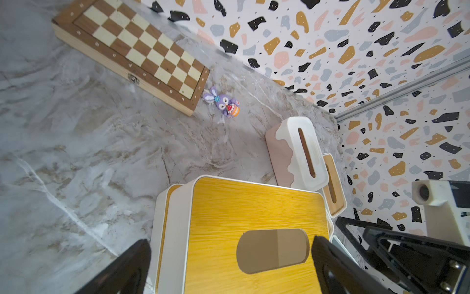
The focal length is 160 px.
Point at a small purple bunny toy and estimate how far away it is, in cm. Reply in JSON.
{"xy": [227, 104], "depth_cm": 40.4}
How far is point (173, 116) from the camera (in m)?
0.35
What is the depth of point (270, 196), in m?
0.19
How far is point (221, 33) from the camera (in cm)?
45.9
